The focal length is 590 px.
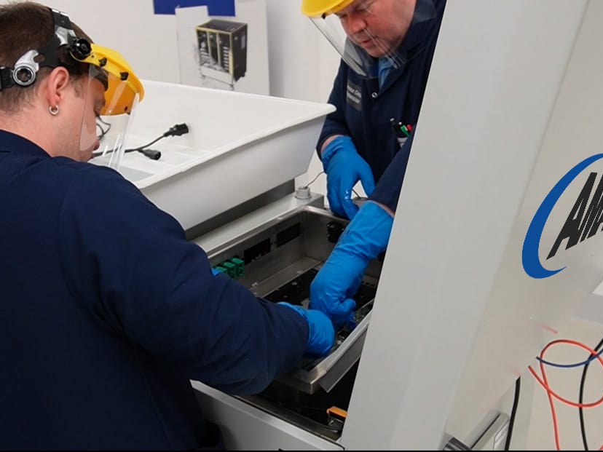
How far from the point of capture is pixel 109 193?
71 cm

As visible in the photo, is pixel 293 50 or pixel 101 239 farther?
pixel 293 50

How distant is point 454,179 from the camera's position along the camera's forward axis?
24.2 inches

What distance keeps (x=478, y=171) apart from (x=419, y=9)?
33.8 inches

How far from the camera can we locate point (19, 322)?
606mm

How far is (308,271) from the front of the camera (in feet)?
4.58

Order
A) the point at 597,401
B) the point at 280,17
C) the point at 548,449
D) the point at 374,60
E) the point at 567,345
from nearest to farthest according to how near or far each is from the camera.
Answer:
the point at 548,449, the point at 597,401, the point at 567,345, the point at 374,60, the point at 280,17

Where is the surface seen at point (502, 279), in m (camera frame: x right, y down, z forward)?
(0.21, 0.06, 0.63)

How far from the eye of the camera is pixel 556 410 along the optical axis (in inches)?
28.0

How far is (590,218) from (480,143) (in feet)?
1.19

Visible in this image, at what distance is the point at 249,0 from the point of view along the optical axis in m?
2.65

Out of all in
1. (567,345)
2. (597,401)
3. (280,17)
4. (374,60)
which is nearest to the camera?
(597,401)

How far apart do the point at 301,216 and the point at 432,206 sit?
85cm

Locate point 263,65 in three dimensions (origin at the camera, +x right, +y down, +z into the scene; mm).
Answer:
(-178, -742, 2725)

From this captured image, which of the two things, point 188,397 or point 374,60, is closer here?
point 188,397

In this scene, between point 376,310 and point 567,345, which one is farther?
point 567,345

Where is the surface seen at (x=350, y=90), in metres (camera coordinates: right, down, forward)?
(0.14, -0.39, 1.69)

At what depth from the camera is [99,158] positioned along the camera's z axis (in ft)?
4.03

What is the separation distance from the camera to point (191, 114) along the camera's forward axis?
1707mm

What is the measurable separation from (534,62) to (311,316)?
558mm

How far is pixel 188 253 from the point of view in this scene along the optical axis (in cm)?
72

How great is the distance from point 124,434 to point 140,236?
27 cm

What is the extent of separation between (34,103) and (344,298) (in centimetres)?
65
